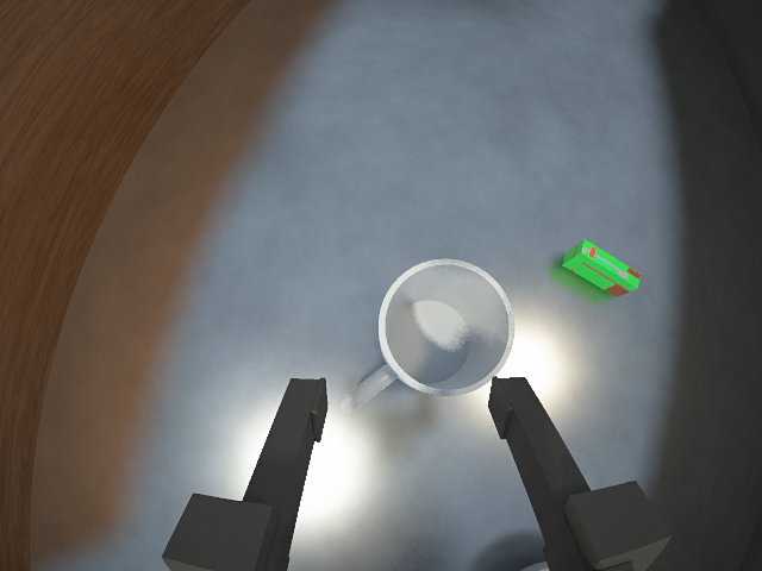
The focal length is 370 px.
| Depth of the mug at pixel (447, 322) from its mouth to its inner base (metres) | 0.080 metres |
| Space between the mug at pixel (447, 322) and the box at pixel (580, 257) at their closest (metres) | 0.096 metres |
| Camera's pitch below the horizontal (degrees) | 75° |
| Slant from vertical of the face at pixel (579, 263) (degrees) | 0° |
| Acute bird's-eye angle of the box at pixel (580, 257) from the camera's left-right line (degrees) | 28° |
